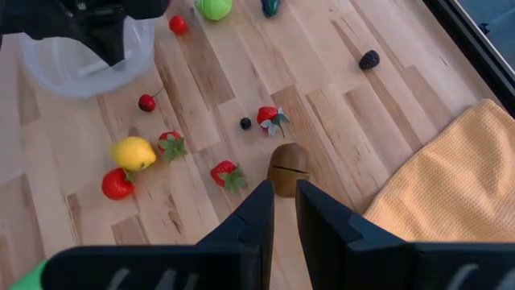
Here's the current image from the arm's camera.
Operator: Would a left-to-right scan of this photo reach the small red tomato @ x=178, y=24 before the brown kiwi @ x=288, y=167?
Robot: Yes.
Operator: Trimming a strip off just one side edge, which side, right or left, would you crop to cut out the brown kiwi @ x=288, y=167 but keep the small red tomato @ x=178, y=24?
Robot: Right.
